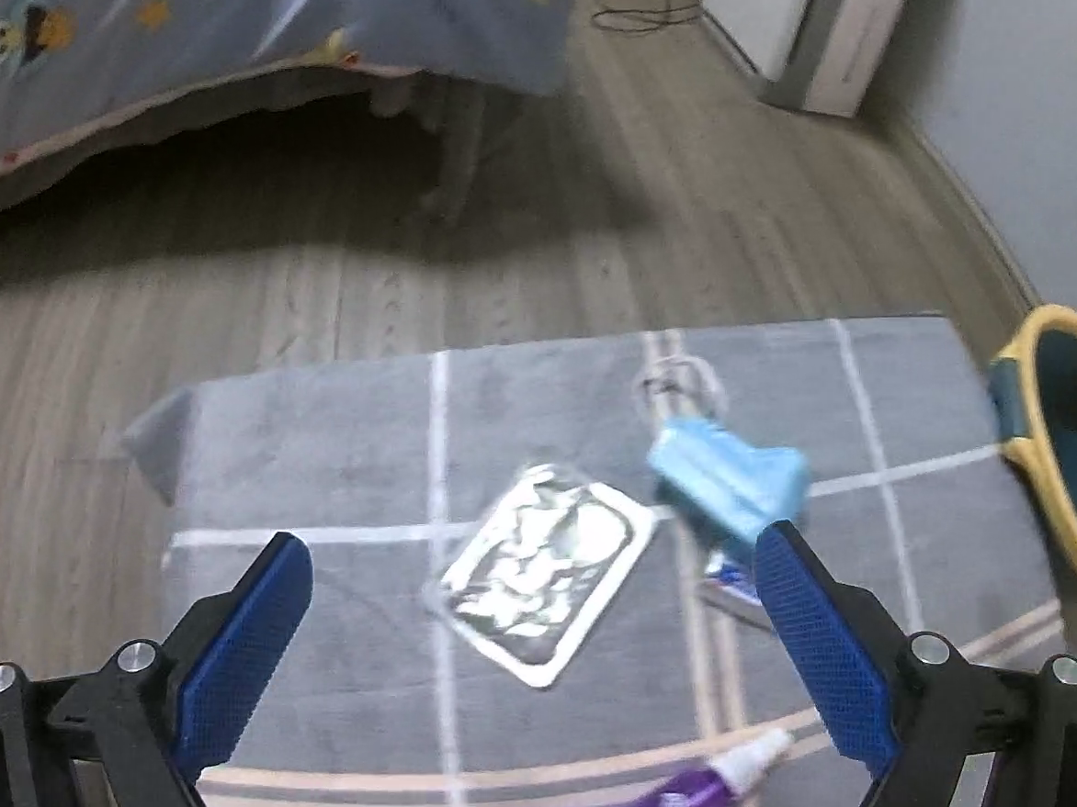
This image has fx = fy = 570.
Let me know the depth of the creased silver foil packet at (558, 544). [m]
0.254 meters.
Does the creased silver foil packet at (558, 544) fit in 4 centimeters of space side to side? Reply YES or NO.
NO
